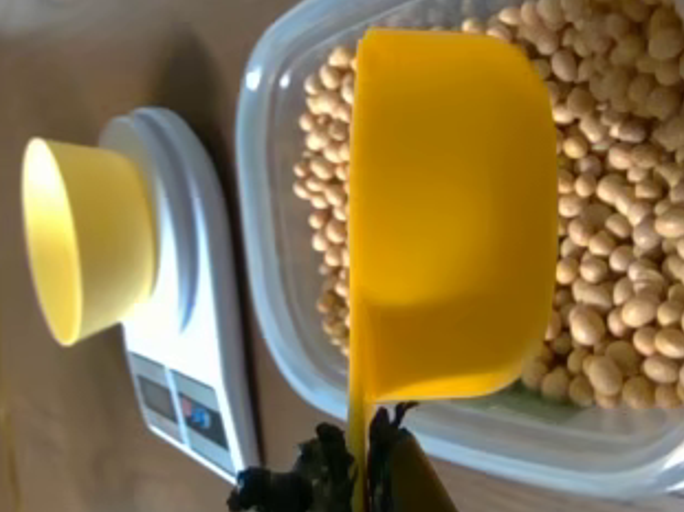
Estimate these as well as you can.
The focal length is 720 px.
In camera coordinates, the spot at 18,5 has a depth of 72.4 centimeters.
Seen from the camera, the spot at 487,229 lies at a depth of 10.0 centimeters.
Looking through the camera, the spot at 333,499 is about 8.1 centimeters away.
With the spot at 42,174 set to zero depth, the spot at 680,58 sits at -28.4 centimeters.
